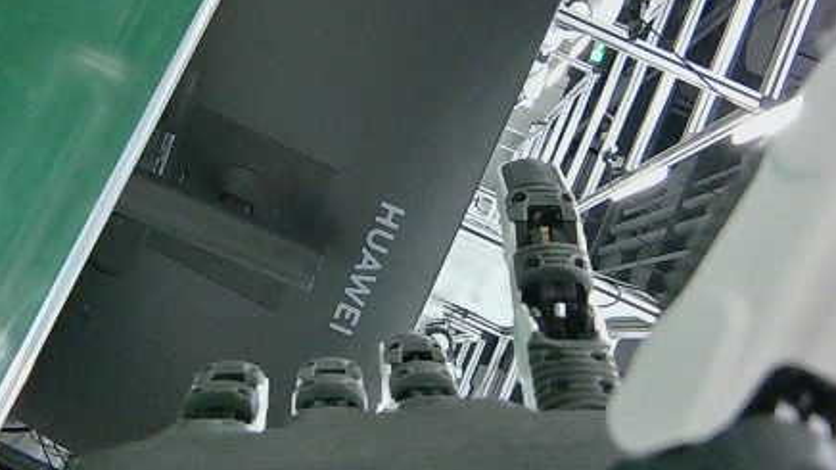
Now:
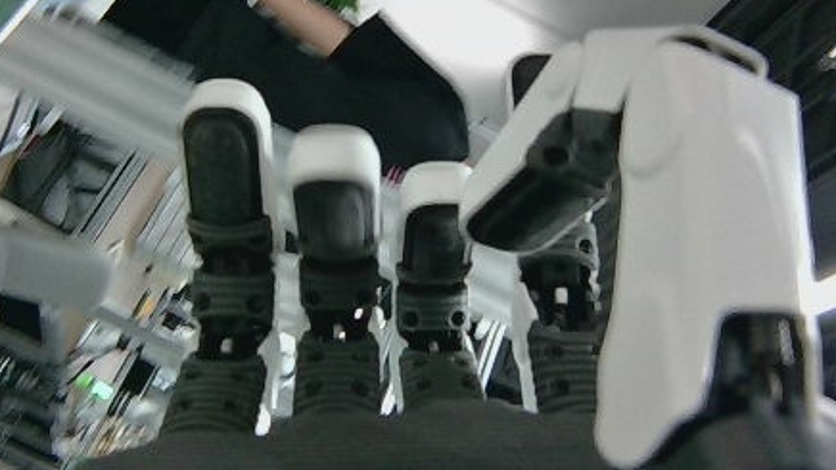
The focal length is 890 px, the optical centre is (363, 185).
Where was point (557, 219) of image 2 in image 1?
moved
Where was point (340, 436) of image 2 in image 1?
on the gripper
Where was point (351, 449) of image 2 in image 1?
on the gripper
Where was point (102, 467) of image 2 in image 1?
on the gripper
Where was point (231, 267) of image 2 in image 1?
moved
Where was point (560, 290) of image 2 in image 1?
moved
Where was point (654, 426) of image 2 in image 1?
on the gripper
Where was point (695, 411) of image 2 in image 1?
on the gripper
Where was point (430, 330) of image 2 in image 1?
moved
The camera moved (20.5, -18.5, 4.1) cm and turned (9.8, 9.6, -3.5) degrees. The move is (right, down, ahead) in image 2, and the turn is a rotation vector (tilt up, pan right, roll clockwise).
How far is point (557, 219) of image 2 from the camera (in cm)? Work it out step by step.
In image 1: it moved, so can't triangulate
Estimated depth ≈ 12.6 cm
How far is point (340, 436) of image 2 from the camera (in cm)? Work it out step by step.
In image 1: it moves with the camera, so can't triangulate
Estimated depth ≈ 10.3 cm
